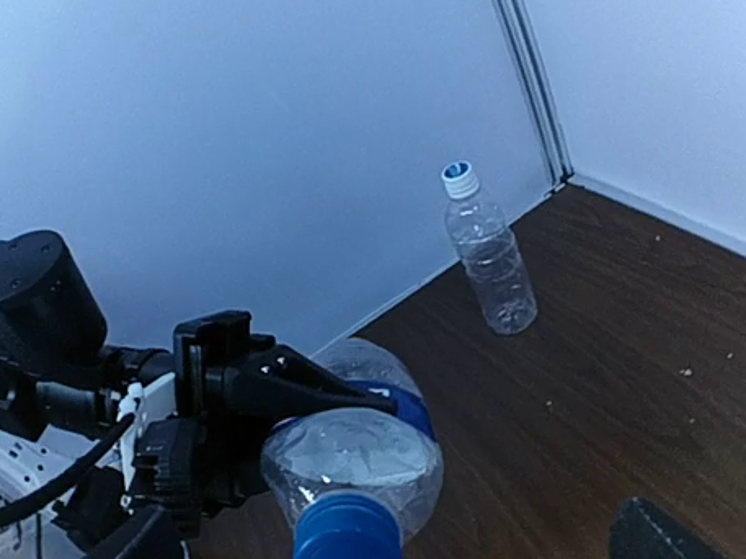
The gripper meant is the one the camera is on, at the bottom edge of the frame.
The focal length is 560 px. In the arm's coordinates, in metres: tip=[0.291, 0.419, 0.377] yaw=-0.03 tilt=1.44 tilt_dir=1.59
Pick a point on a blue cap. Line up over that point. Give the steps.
Blue cap: pixel (348, 551)
Spot straight below the gripper: below the image
Offset right in the image ~ -0.027 m
Offset up in the image ~ 0.019 m
Image right, in the arm's axes = (cos(yaw), sin(yaw)) = (cos(-0.03), sin(-0.03)) = (1.000, -0.030)
Image up, in the arm's axes = (-sin(yaw), cos(yaw)) = (0.030, 1.000)
Move = offset right * image right + offset up * image up = -0.027 * (1.000, -0.030) + 0.019 * (0.030, 1.000) = (-0.026, 0.020) m
New position = tip + move = (0.291, 0.419) + (-0.026, 0.020) = (0.265, 0.439) m
Length of the move = sqrt((-0.026)**2 + 0.020**2) = 0.033 m
Lined up already (within 0.02 m)? 0.033 >= 0.02, so no
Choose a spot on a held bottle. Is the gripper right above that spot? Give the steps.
Held bottle: pixel (358, 468)
Spot straight below the gripper: below the image
Offset right in the image ~ -0.035 m
Offset up in the image ~ 0.063 m
Image right, in the arm's axes = (cos(yaw), sin(yaw)) = (cos(-0.03), sin(-0.03)) = (1.000, -0.030)
Image up, in the arm's axes = (-sin(yaw), cos(yaw)) = (0.030, 1.000)
Move = offset right * image right + offset up * image up = -0.035 * (1.000, -0.030) + 0.063 * (0.030, 1.000) = (-0.033, 0.064) m
New position = tip + move = (0.291, 0.419) + (-0.033, 0.064) = (0.258, 0.483) m
Length of the move = sqrt((-0.033)**2 + 0.064**2) = 0.072 m
Lined up (within 0.02 m)? 0.072 >= 0.02, so no
